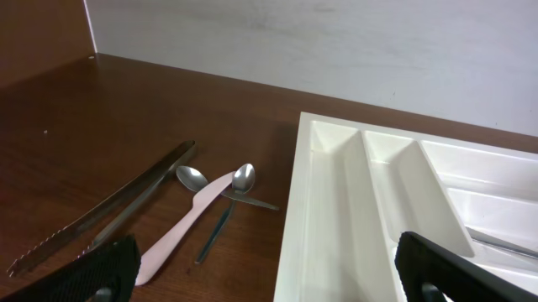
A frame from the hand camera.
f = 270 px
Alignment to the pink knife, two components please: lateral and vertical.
left: 4.2 in, then down: 4.9 in
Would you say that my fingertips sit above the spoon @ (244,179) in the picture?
no
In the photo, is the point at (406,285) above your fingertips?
no
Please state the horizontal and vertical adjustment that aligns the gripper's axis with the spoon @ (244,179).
left: 1.2 in, then down: 4.0 in
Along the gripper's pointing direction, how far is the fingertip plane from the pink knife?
approx. 4.4 in
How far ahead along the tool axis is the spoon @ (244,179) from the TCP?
approx. 8.3 in
